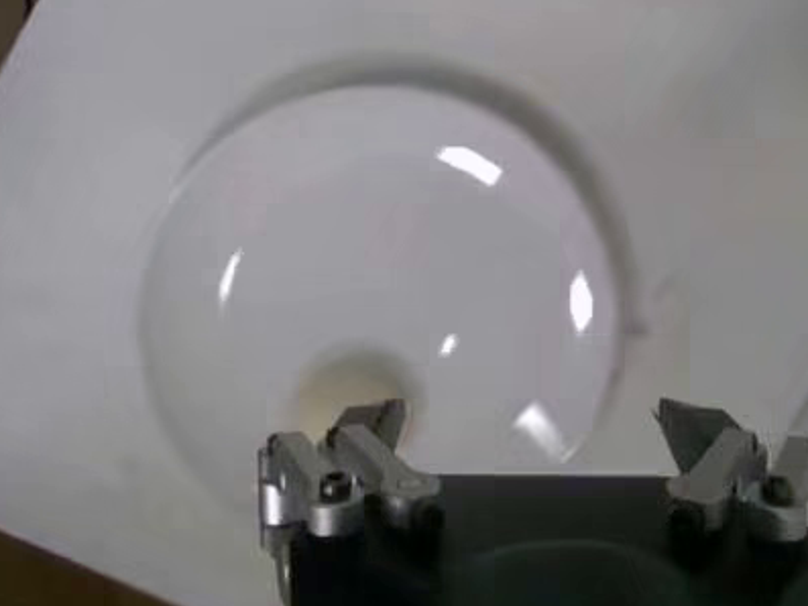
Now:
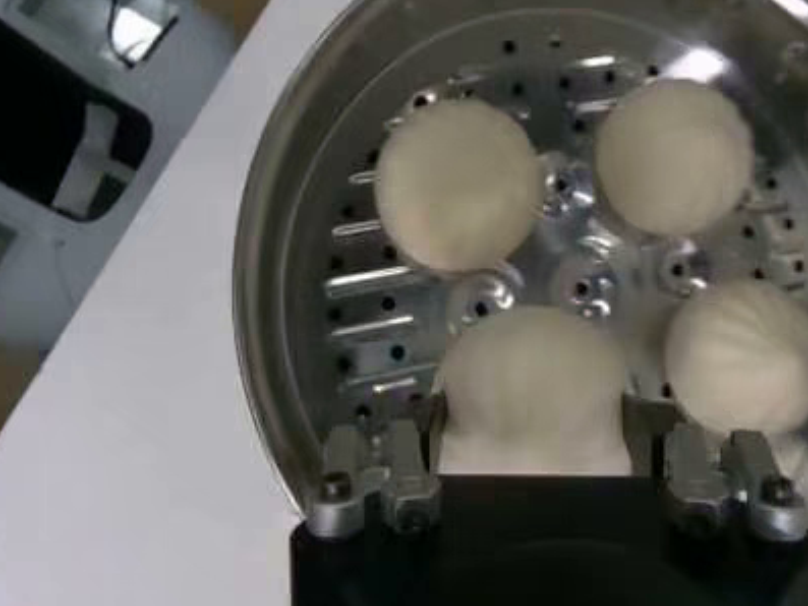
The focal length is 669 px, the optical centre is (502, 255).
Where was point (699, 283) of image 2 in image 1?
out of view
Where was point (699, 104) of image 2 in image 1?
out of view
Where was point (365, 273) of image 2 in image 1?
out of view
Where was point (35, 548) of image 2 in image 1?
out of view
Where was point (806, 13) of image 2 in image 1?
out of view
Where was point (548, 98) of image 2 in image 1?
out of view
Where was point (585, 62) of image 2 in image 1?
out of view
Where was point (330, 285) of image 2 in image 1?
out of view
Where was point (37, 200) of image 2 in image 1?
out of view
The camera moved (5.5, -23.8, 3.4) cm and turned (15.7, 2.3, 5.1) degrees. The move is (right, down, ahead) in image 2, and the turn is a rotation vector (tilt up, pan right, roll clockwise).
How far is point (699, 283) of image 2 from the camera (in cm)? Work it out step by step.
Match in image 1: out of view, so can't triangulate
Depth by eye ~ 33.0 cm
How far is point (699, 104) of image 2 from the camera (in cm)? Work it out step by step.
Match in image 1: out of view, so can't triangulate
Depth by eye ~ 30.5 cm
